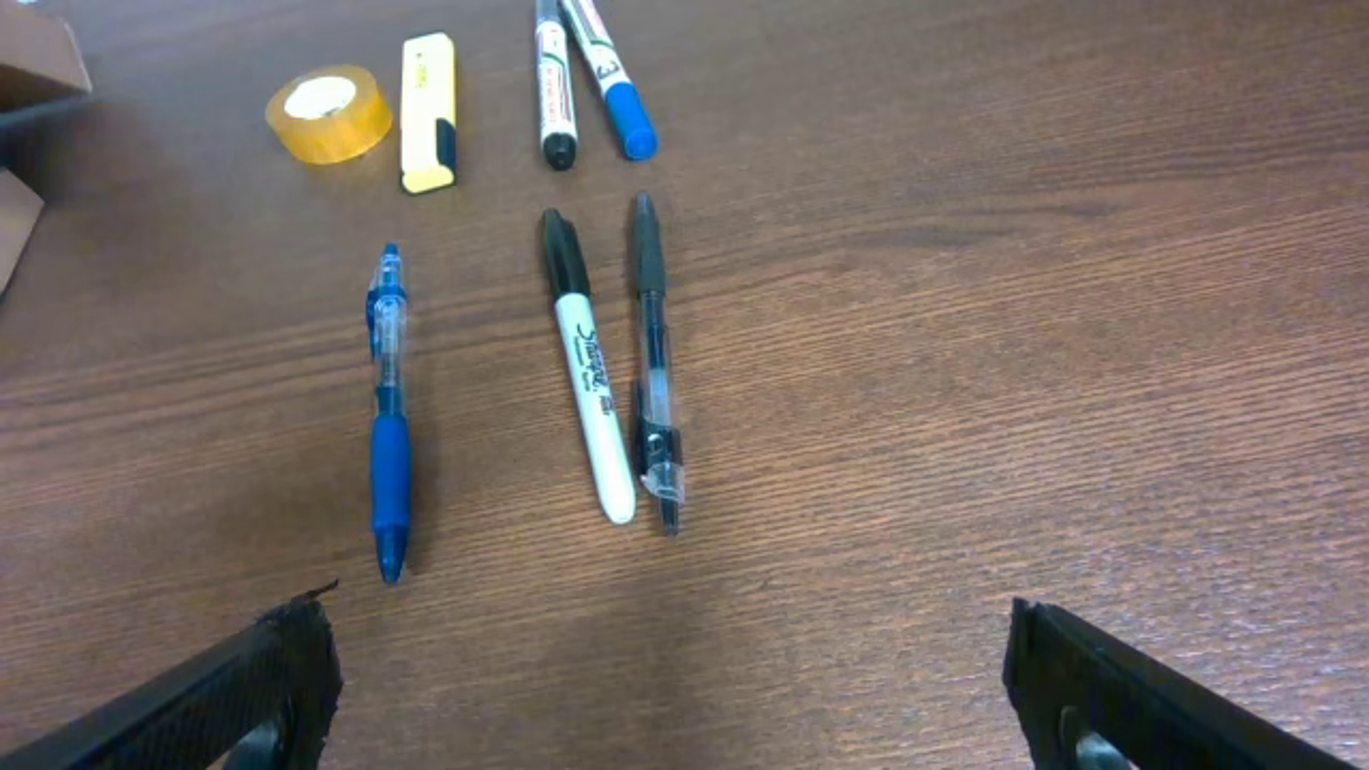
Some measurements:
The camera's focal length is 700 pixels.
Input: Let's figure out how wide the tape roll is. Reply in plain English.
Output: About 5.2 centimeters.
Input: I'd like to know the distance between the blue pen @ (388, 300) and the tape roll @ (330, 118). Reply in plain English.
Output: Just about 12.1 centimeters.
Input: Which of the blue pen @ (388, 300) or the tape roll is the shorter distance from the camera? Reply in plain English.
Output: The blue pen is closer.
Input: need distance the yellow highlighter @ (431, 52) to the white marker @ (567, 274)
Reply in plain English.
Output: About 17.9 centimeters apart.
